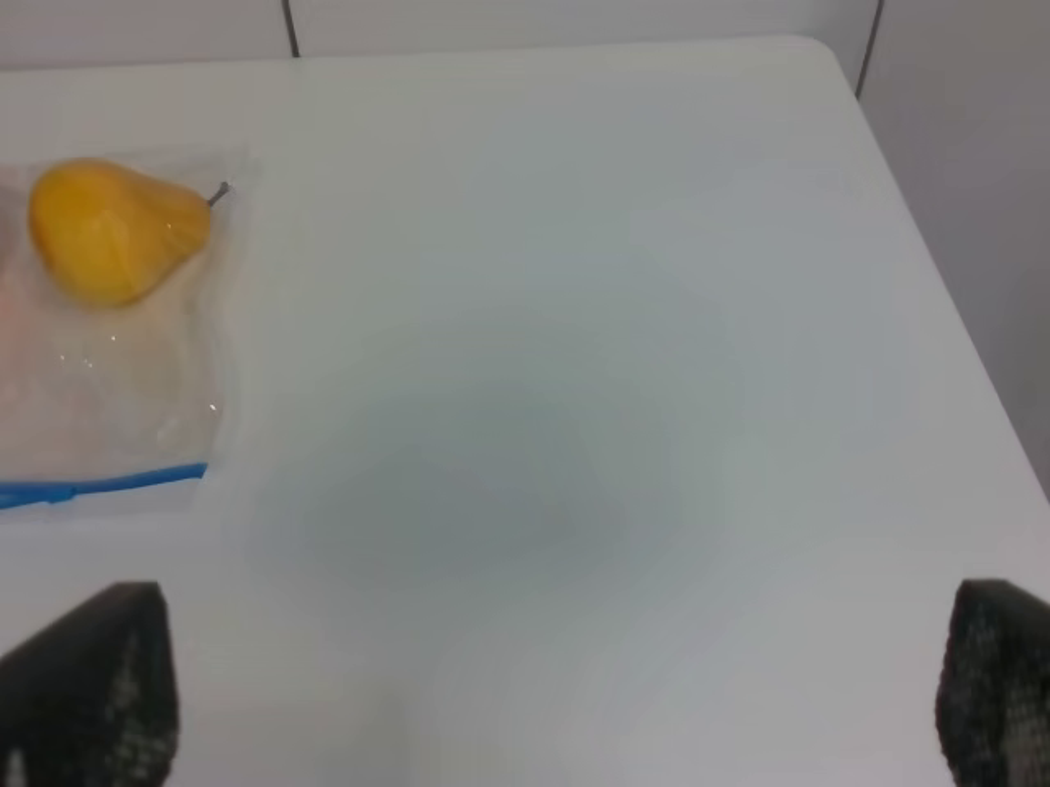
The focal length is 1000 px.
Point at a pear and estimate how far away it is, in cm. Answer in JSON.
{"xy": [117, 228], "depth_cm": 46.1}
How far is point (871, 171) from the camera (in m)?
0.588
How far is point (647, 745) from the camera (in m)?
0.377
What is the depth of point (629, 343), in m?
0.503
